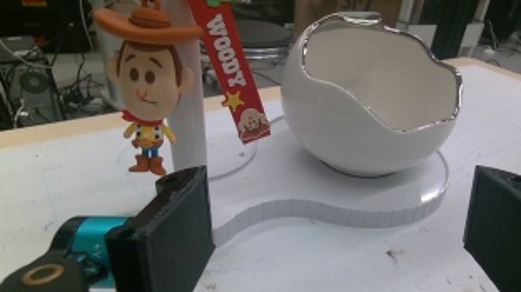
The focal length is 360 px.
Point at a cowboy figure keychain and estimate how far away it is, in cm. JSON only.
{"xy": [147, 92], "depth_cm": 15.1}
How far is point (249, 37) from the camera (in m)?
1.08
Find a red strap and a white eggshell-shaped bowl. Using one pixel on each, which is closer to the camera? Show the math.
Red strap: at (232, 67), depth: about 17.3 cm
White eggshell-shaped bowl: at (371, 92), depth: about 33.1 cm
Depths: 17.3 < 33.1
Closer: red strap
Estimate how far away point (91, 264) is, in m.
0.07
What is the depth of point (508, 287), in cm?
8.8
